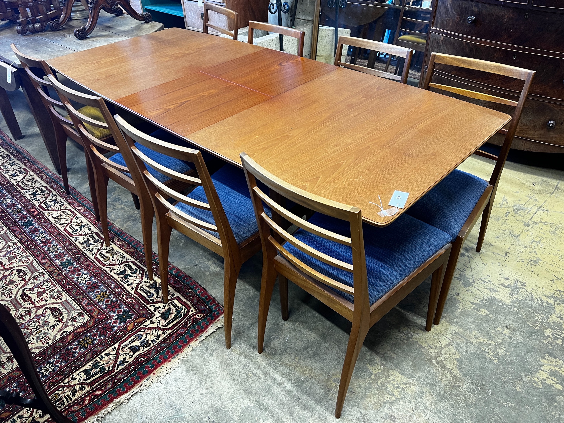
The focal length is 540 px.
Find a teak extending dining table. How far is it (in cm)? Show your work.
Pixel: (291, 113)
Endpoints: (47, 62), (467, 157)
Span in the image = sqrt((467 - 47)^2 + (157 - 62)^2) = 431 px
Actual span ≈ 138.9 cm
Depth = focal length * actual span / span in the image = 540 * 138.9 / 431 = 174.0 cm
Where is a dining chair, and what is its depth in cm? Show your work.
Pixel: (465, 185)
Endpoints: (437, 323), (489, 61)
Span in the image = sqrt((489 - 437)^2 + (323 - 61)^2) = 267 px
Actual span ≈ 85.9 cm
Depth = focal length * actual span / span in the image = 540 * 85.9 / 267 = 173.7 cm
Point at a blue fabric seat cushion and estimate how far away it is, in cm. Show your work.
Pixel: (378, 250)
Endpoints: (289, 251), (449, 241)
Span in the image = sqrt((449 - 289)^2 + (251 - 241)^2) = 160 px
Actual span ≈ 45.0 cm
Depth = focal length * actual span / span in the image = 540 * 45.0 / 160 = 151.9 cm
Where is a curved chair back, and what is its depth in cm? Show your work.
Pixel: (175, 194)
Endpoints: (117, 114), (227, 256)
Span in the image = sqrt((227 - 117)^2 + (256 - 114)^2) = 180 px
Actual span ≈ 51.6 cm
Depth = focal length * actual span / span in the image = 540 * 51.6 / 180 = 154.8 cm
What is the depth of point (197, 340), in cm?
177.8
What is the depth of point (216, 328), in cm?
181.4
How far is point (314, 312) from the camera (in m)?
1.867
